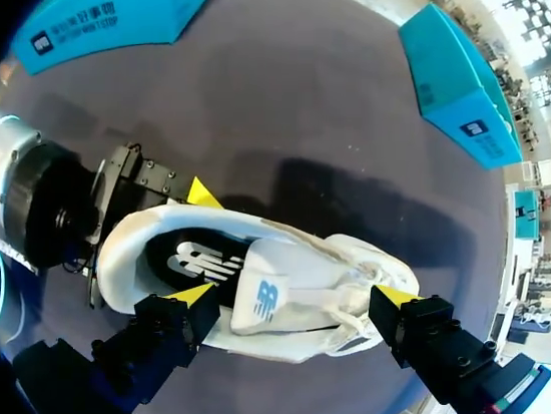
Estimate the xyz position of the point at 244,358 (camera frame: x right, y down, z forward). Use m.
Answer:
(-0.037, 0.163, 0.185)

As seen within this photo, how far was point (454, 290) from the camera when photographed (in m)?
0.287

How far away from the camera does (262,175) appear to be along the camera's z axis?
209 mm

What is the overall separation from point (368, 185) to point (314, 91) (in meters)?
0.137

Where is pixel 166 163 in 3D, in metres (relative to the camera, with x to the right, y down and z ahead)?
(-0.107, -0.042, 0.185)

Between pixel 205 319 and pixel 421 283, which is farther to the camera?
pixel 421 283

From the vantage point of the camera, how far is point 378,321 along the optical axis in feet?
0.297

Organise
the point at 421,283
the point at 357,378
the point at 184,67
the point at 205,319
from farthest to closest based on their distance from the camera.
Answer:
the point at 421,283, the point at 357,378, the point at 184,67, the point at 205,319

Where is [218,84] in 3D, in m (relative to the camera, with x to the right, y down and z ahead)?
(-0.067, -0.137, 0.204)

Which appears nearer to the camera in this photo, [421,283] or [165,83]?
[165,83]

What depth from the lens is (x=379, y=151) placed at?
25.1cm

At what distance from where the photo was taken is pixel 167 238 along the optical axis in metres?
0.139

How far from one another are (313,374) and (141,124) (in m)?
0.351

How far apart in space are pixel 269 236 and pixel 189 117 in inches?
6.23

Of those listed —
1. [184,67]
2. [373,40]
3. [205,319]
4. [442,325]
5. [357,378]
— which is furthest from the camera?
[373,40]

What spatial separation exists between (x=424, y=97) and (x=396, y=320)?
15.34 inches

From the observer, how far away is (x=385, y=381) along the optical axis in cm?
22.8

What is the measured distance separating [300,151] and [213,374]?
268 millimetres

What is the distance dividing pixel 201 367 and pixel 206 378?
18 millimetres

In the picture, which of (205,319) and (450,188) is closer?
(205,319)

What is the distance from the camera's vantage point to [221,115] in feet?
0.664

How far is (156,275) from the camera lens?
140 mm

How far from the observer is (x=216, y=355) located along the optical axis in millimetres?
178
